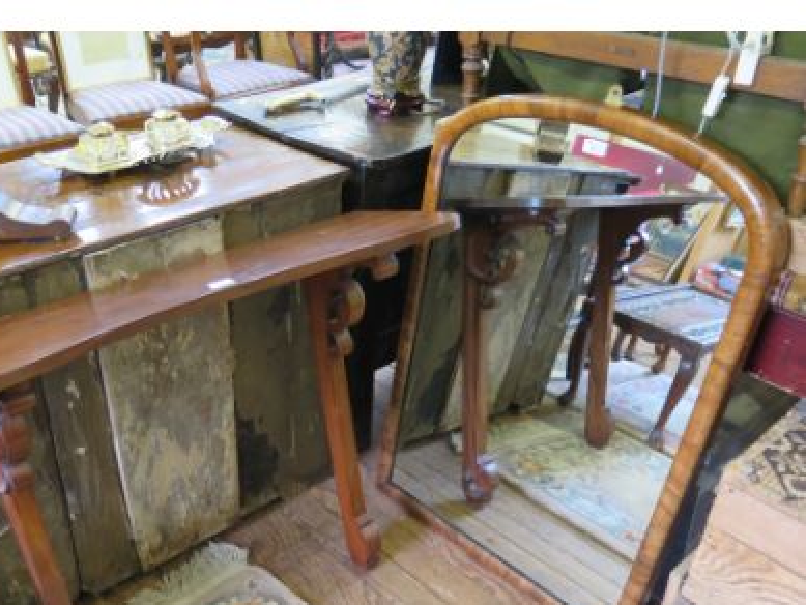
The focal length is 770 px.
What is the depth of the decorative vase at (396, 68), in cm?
169.3
